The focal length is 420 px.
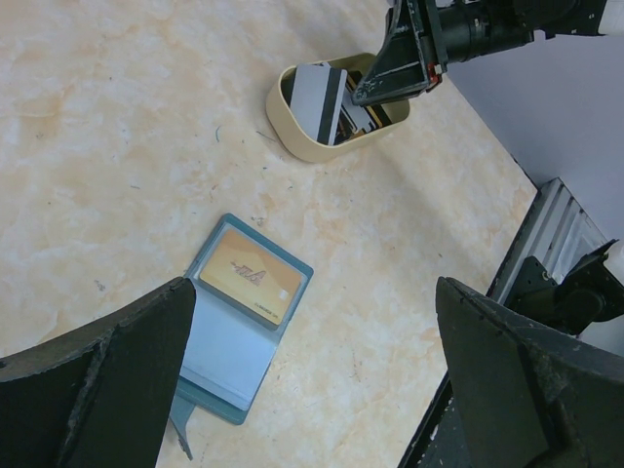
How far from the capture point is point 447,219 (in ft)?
1.852

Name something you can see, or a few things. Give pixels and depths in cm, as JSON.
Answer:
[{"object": "grey card", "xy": [319, 97], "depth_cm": 45.2}]

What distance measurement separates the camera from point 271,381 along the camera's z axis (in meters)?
0.372

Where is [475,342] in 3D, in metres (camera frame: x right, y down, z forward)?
(0.044, 0.029, 0.112)

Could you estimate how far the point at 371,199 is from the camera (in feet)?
1.660

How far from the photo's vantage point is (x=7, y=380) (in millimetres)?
62

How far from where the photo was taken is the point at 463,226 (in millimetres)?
577

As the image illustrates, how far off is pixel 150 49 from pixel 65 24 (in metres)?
0.075

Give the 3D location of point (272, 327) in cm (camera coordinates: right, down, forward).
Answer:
(-3.6, 8.4, 38.2)

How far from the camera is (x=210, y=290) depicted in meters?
0.364

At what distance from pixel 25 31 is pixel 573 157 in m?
0.785

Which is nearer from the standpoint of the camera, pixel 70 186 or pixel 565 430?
pixel 565 430

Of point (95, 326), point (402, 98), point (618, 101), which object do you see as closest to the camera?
point (95, 326)

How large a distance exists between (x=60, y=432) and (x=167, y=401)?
0.053 meters

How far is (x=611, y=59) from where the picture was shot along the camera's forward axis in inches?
23.85

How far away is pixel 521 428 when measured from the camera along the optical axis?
87 millimetres

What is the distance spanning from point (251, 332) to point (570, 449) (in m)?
0.317

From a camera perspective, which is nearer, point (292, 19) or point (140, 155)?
point (140, 155)
